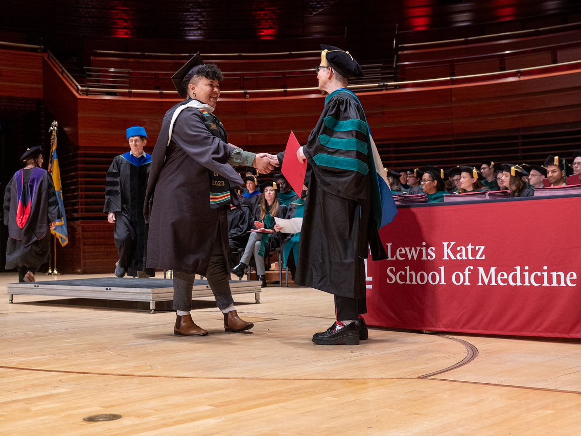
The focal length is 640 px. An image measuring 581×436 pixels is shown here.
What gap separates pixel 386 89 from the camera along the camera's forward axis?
12.0 metres

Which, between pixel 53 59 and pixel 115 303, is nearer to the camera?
pixel 115 303

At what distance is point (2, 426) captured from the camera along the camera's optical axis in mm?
1680

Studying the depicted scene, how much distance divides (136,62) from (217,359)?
38.6 feet

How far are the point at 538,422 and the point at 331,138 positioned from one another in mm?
1850

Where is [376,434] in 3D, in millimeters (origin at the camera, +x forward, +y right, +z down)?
(1586, 213, 534)

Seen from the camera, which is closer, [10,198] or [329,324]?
[329,324]

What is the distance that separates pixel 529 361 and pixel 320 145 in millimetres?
1384

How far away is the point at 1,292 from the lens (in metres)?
7.45

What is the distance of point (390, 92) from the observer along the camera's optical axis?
11741mm

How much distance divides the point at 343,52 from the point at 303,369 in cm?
169

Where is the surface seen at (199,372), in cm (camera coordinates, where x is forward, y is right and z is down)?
(244, -35, 59)

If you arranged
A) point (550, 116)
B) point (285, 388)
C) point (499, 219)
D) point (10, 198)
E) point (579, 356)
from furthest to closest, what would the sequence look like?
1. point (550, 116)
2. point (10, 198)
3. point (499, 219)
4. point (579, 356)
5. point (285, 388)

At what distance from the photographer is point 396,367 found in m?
2.53

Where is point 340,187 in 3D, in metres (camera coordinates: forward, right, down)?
(3.15, 0.25, -0.15)

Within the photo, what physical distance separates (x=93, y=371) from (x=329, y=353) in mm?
1042

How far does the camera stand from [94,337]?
11.5 ft

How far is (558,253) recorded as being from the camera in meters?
3.21

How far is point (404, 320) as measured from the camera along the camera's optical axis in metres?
3.69

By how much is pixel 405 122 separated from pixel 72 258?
6498 mm

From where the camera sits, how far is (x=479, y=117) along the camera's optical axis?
1131 centimetres

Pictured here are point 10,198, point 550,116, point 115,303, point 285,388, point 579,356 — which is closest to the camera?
point 285,388

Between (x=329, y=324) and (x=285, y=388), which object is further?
(x=329, y=324)
